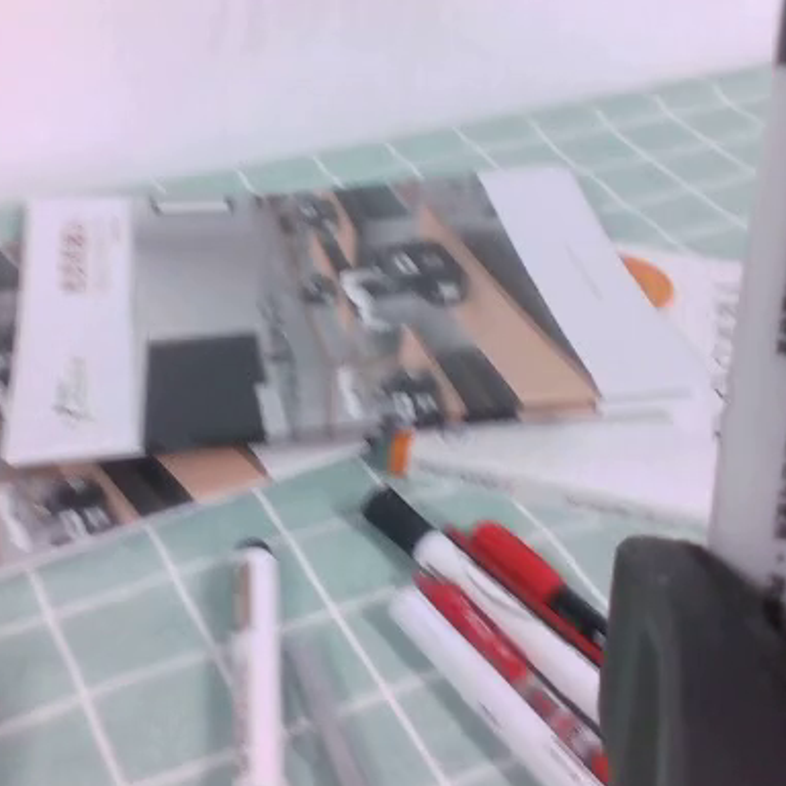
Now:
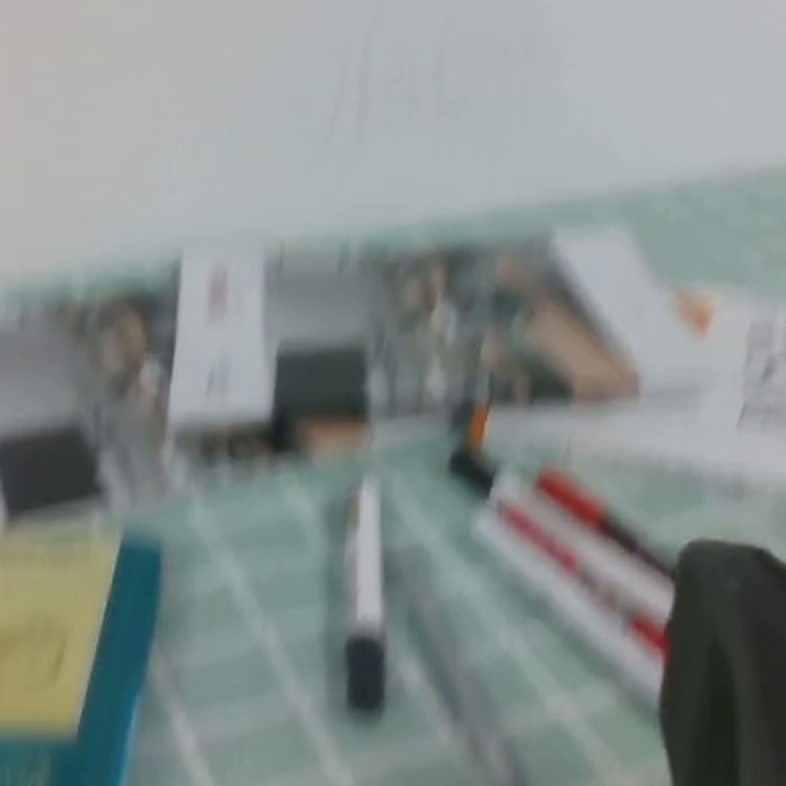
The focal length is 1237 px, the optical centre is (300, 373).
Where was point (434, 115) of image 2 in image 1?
[343, 15]
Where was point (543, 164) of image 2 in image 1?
[470, 72]
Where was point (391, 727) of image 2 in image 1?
out of view
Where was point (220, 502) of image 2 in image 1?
[71, 572]
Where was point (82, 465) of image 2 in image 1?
out of view
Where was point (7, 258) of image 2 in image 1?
out of view
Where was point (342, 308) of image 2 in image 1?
[230, 281]
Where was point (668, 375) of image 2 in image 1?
[629, 380]
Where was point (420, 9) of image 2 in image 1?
out of view
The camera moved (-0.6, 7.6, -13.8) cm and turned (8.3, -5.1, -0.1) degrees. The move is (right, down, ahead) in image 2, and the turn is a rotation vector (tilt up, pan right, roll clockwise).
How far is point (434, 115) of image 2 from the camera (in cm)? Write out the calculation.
In image 1: (343, 15)
Lens distortion: small
Corrected for the turn = (343, 15) rotated by (-8.3, 5.1, 0.1) degrees = (452, 201)
Disparity in y = 201 - 115 = 86 px
Pixels from centre = 201 - 373 = -172 px
Depth = (focal length × move down - pixels from centre × move ahead) / disparity = (1237 × 7.6 - (-172) × (-13.8)) / 86 = (9401.2 - 2373.6) / 86 = 7027.6 / 86 = 81.7 cm
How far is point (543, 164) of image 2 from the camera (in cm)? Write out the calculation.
In image 1: (470, 72)
Lens distortion: small
Corrected for the turn = (470, 72) rotated by (-8.3, 5.1, 0.1) degrees = (579, 254)
Disparity in y = 254 - 164 = 90 px
Pixels from centre = 254 - 373 = -119 px
Depth = (focal length × move down - pixels from centre × move ahead) / disparity = (1237 × 7.6 - (-119) × (-13.8)) / 90 = (9401.2 - 1642.2) / 90 = 7759 / 90 = 86.2 cm
